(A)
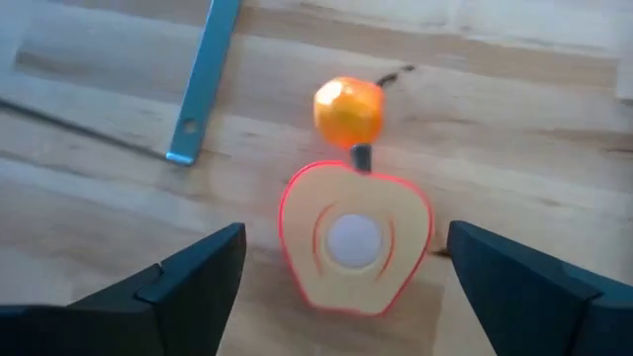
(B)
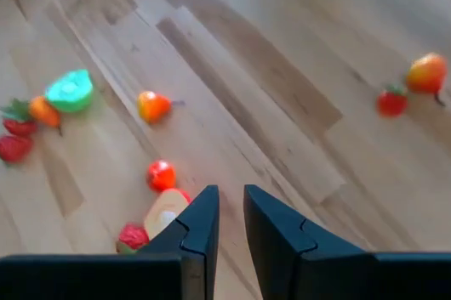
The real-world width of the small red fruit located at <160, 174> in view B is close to 1.1 inches.
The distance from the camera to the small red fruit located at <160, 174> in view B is 10.5 inches.
